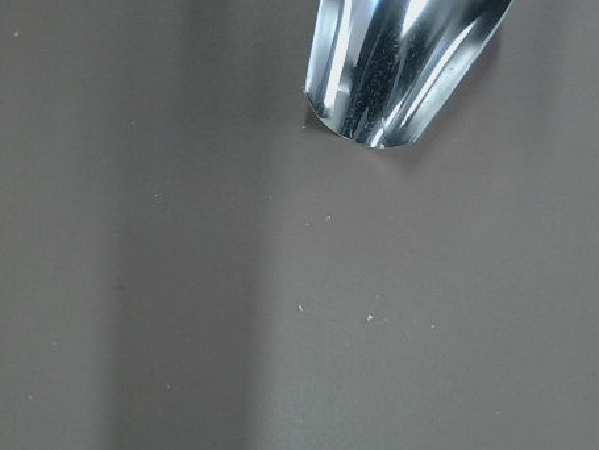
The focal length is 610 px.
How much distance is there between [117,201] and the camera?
1.182 feet

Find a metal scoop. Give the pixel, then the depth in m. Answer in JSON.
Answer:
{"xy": [414, 13], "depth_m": 0.315}

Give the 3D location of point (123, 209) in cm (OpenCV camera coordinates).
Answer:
(-10.2, -0.9, 36.0)

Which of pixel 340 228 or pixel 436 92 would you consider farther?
pixel 340 228

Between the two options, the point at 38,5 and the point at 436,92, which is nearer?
the point at 436,92

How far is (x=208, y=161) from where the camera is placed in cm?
35.4

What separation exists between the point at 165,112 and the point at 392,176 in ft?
0.447

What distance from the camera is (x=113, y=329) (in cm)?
36.7

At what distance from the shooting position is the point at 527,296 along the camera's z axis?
34.5 cm

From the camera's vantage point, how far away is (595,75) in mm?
331

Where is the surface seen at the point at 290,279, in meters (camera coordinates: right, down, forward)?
(-0.005, 0.032, 0.356)

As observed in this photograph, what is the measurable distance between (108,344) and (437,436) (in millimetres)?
200

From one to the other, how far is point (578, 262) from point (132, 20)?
0.291 metres

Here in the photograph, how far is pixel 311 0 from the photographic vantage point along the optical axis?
34.2 centimetres

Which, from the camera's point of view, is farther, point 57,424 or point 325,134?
point 57,424

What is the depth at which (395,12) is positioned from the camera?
1.037 ft

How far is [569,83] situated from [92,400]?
0.332 metres

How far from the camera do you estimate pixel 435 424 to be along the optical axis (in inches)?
13.98
